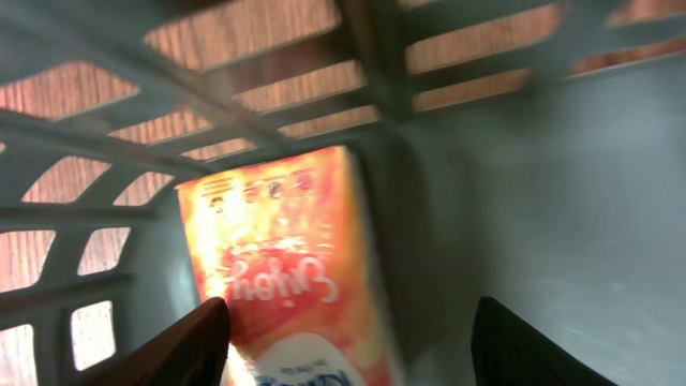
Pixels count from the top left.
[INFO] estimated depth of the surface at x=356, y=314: 0.09 m
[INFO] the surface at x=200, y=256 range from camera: 0.10 m
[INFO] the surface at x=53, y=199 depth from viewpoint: 0.09 m
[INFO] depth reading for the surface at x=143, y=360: 0.06 m
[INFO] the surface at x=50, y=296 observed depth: 0.10 m
